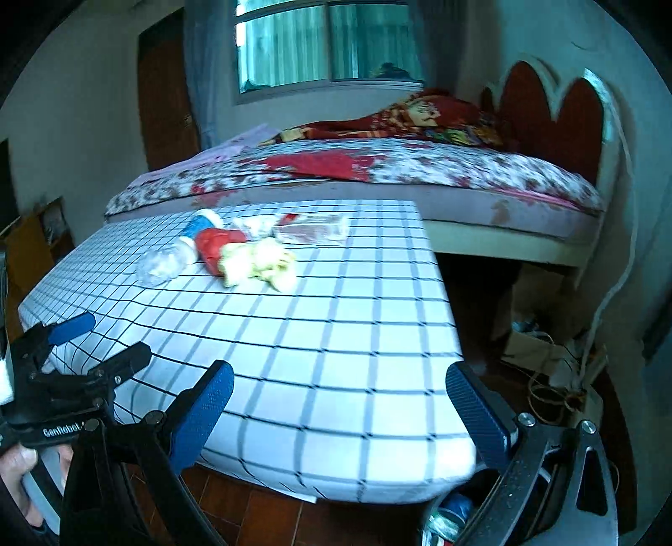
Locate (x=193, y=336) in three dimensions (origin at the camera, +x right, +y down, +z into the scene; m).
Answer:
(-0.158, 0.051, 0.248)

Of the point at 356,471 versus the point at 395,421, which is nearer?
the point at 356,471

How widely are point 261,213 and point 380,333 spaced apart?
418 millimetres

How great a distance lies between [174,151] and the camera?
6.127ft

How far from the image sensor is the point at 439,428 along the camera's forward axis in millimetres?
152

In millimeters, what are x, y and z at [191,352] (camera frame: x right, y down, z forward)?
(-151, 64, 229)

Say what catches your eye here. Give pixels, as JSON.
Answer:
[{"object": "dark bin", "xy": [445, 521]}]

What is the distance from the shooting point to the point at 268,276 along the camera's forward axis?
31.2cm

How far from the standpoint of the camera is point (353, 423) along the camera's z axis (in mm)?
165

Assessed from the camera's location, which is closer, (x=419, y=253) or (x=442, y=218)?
(x=419, y=253)

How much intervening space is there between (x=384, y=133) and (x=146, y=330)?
1.380 m

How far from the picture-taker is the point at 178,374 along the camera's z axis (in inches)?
8.10

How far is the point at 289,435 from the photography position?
0.526 ft

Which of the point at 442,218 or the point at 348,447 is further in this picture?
the point at 442,218

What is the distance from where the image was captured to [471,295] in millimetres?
928

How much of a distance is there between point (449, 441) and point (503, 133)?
1.493 metres

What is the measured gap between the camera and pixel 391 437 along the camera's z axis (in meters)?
0.153

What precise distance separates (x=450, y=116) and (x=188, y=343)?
1428 millimetres
